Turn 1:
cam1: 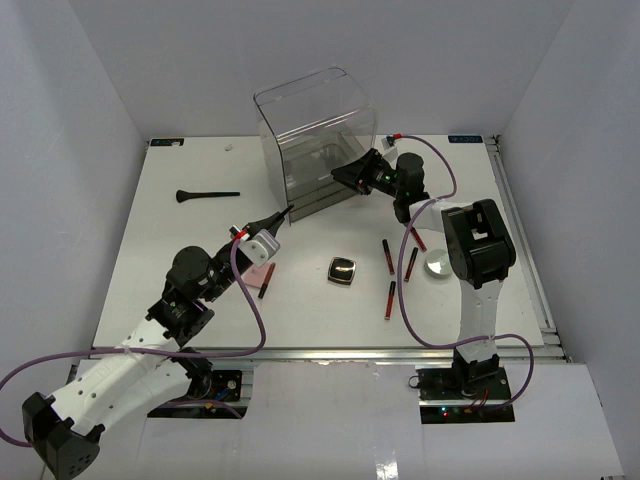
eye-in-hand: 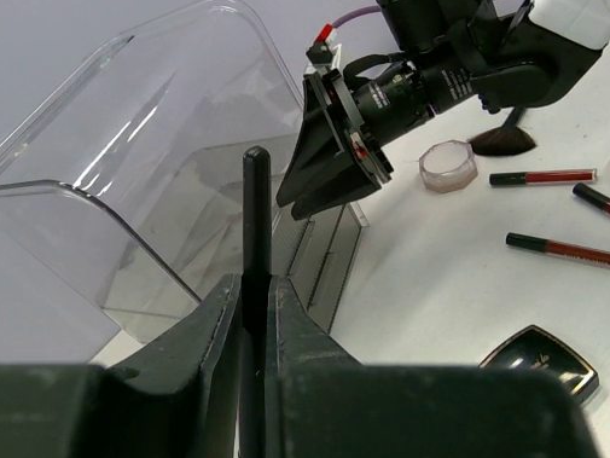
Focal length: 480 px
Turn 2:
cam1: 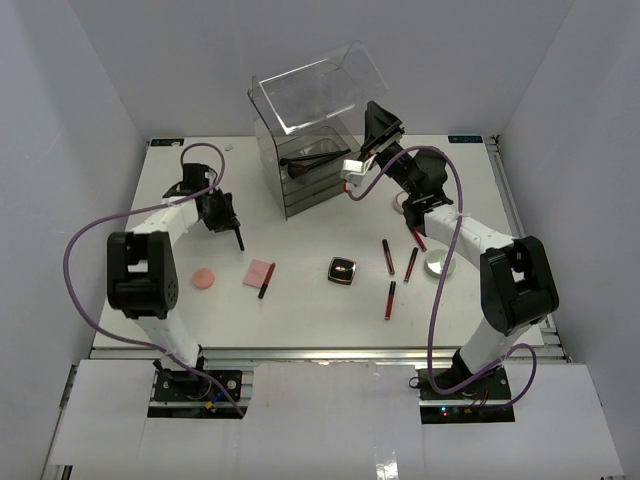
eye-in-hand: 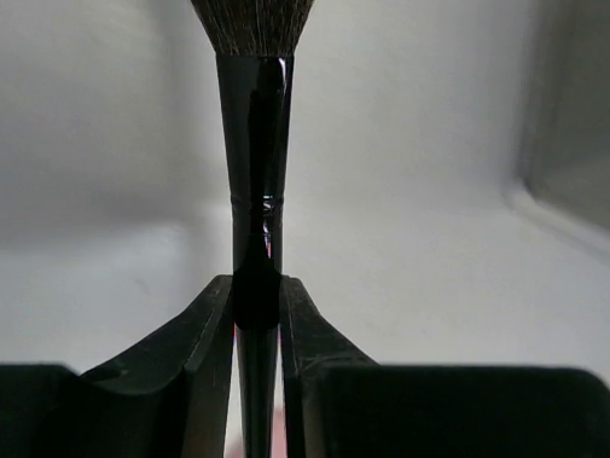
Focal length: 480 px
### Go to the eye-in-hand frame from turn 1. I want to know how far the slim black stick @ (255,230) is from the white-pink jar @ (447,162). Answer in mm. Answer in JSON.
{"estimate_mm": 489}

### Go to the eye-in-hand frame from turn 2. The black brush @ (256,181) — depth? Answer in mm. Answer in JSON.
{"estimate_mm": 115}

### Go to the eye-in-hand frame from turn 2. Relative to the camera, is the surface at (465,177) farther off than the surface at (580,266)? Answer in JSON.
{"estimate": false}

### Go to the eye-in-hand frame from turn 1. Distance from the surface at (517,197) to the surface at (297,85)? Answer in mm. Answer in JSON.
{"estimate_mm": 394}

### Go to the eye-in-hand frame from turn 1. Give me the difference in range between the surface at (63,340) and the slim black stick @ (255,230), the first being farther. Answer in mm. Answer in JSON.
{"estimate_mm": 501}

